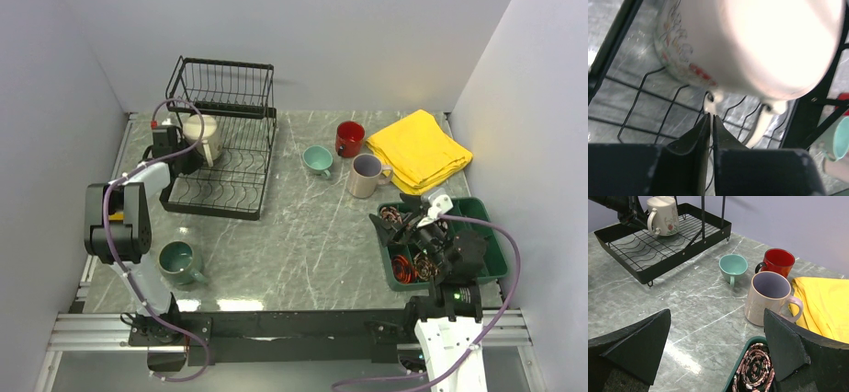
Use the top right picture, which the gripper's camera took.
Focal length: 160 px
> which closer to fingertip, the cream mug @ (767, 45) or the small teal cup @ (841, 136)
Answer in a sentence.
The hand is nearer to either the cream mug @ (767, 45) or the small teal cup @ (841, 136), and that one is the cream mug.
